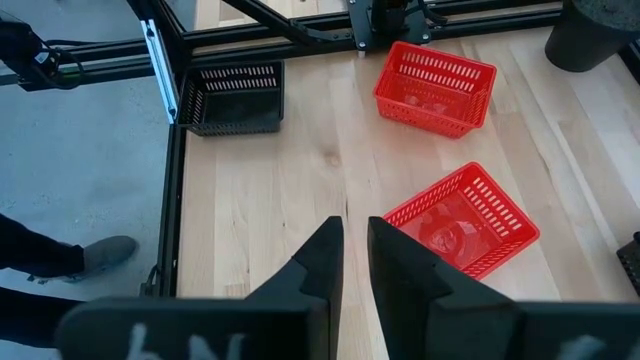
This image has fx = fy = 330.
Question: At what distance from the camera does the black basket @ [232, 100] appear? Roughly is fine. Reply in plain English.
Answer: The black basket @ [232, 100] has a depth from the camera of 0.54 m.

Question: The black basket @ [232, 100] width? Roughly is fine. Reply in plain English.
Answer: The real width of the black basket @ [232, 100] is roughly 0.16 m.

